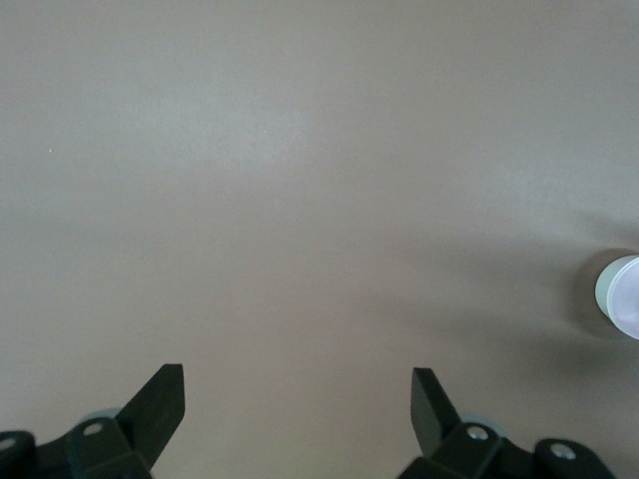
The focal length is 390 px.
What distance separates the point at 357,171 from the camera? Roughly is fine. approximately 22 inches
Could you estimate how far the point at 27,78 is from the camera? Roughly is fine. approximately 22 inches
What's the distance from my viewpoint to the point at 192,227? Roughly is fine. approximately 23 inches
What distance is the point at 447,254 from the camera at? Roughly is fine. approximately 22 inches
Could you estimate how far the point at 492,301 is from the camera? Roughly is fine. approximately 22 inches
